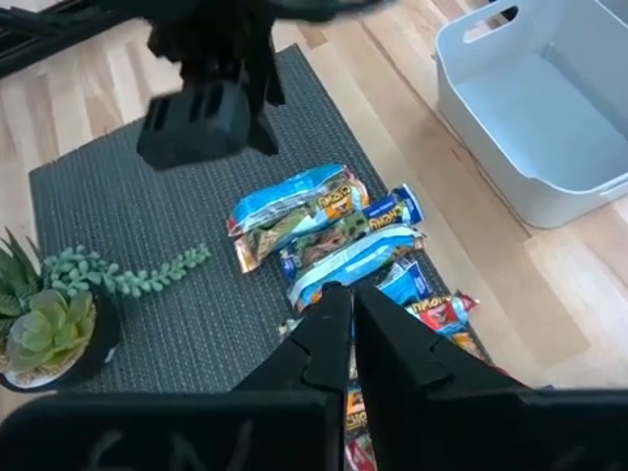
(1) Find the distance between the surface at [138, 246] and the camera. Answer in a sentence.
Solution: The distance between the lens and the surface at [138, 246] is 17.1 inches.
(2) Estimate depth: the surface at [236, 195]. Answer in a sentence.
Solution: The range from the camera to the surface at [236, 195] is 17.3 inches.
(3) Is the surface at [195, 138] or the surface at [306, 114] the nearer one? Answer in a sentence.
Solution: Between the surface at [306, 114] and the surface at [195, 138], the nearer to the camera turns out to be the surface at [195, 138].
